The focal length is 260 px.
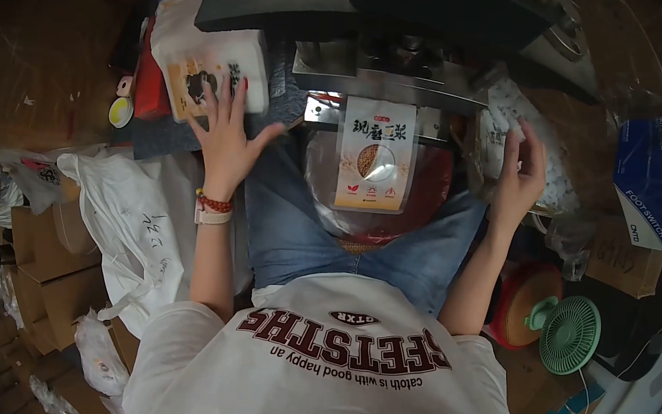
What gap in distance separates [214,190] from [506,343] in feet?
3.012

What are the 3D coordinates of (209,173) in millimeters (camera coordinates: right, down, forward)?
(-165, -46, 322)

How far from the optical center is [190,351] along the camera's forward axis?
7.88 inches

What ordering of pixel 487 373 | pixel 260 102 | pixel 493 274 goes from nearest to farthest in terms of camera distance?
1. pixel 487 373
2. pixel 493 274
3. pixel 260 102

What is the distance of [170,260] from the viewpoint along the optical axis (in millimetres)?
426

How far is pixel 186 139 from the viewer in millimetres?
367

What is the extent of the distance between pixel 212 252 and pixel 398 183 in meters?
0.271

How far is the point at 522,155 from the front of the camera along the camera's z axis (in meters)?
0.267

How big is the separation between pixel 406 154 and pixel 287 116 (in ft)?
0.595

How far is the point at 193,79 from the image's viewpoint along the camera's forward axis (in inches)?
12.75

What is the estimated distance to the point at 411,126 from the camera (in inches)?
12.42

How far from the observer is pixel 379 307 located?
30.5 cm

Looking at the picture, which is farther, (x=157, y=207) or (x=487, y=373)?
(x=157, y=207)

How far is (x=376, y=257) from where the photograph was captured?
526 millimetres

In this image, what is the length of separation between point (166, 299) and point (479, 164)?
0.603m

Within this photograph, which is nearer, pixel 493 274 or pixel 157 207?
pixel 493 274

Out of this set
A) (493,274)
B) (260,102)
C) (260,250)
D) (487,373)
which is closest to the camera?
(487,373)

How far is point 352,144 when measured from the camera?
1.074 feet

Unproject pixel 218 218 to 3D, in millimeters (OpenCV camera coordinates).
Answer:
(-148, 15, 317)

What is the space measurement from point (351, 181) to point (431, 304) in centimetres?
34.0

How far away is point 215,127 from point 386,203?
263 millimetres

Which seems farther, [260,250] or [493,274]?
[260,250]

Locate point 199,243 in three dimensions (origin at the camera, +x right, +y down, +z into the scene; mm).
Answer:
(-184, 50, 326)
